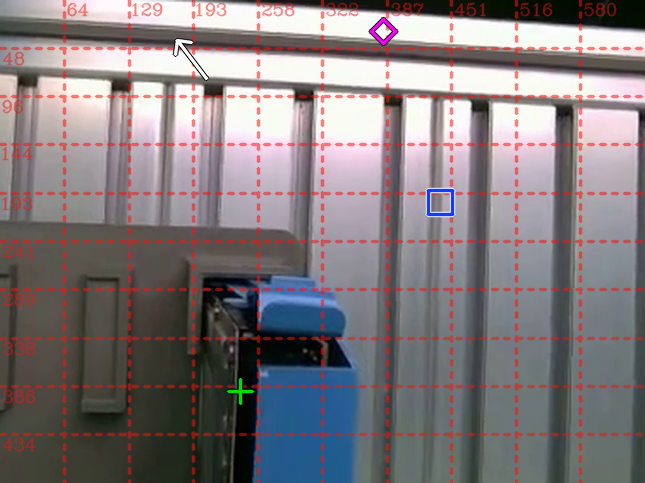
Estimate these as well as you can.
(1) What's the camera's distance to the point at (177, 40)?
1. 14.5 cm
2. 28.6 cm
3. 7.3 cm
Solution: 2. 28.6 cm
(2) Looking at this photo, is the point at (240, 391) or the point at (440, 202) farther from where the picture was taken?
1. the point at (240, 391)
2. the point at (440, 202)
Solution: 2. the point at (440, 202)
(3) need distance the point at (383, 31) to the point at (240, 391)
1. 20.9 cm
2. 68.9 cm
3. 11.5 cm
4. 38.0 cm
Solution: 1. 20.9 cm
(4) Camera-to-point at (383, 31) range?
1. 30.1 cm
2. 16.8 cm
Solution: 1. 30.1 cm
